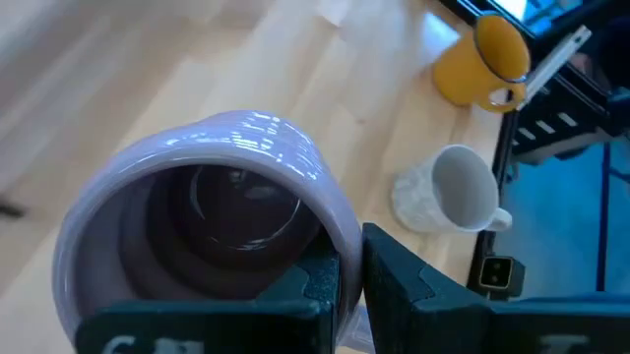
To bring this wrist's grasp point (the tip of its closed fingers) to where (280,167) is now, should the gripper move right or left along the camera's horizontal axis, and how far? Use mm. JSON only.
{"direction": "left", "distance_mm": 21}

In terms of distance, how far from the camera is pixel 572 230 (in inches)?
74.67

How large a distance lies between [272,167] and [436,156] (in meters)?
0.307

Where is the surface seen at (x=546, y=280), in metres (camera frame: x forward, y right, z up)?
(1.712, 1.244, -0.547)

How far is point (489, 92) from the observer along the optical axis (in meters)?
0.482

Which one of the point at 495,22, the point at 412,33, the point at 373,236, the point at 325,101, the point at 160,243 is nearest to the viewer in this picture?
the point at 373,236

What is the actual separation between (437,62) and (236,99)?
334mm

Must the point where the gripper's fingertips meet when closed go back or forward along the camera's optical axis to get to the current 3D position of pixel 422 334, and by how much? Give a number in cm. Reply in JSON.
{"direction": "back", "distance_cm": 5.6}

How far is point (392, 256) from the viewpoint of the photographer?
7.9 cm

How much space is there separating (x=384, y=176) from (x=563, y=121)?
51.5 centimetres

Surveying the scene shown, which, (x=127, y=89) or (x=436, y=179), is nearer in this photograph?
(x=127, y=89)

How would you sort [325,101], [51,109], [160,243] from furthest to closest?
[325,101] → [51,109] → [160,243]

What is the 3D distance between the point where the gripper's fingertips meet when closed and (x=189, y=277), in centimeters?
8.8

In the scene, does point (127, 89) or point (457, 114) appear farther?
point (457, 114)

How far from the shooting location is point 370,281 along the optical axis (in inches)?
3.31

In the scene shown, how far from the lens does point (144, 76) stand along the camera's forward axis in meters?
0.355

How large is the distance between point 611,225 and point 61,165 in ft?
9.073

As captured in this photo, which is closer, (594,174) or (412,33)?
(412,33)

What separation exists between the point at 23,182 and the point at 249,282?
10.99 inches

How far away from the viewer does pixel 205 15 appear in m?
0.399

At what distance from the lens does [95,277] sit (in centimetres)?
11.0

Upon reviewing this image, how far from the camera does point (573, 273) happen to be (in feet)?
5.924

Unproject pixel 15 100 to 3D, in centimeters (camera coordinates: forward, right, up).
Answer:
(30.5, -29.3, 7.7)

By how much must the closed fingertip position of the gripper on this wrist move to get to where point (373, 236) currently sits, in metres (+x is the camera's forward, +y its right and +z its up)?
(-0.017, 0.006, 0.003)

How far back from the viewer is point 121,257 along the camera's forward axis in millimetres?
126

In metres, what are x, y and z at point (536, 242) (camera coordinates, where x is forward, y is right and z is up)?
(1.757, 1.221, -0.347)

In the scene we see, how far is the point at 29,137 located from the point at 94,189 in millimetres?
300
